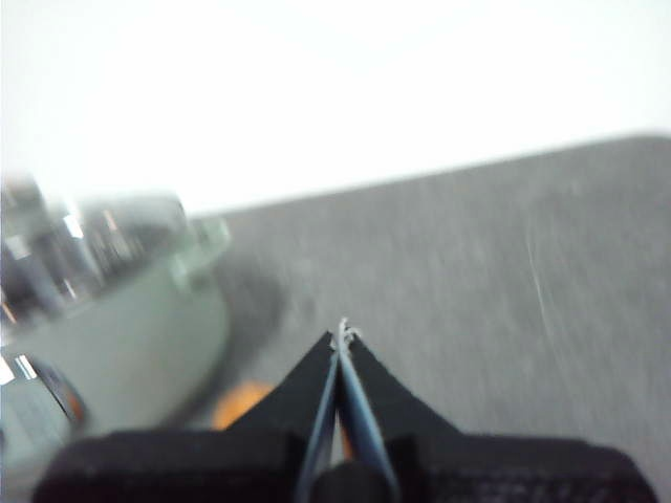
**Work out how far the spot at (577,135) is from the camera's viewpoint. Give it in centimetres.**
Approx. 71.8 cm.

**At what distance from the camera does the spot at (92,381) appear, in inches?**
Approx. 12.2 in.

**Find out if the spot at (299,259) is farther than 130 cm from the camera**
Nope.

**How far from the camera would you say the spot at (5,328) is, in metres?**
Approx. 0.283 m.

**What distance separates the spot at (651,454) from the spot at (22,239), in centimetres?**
Approx. 47.2 cm.

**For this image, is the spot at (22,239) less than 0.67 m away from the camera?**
Yep.

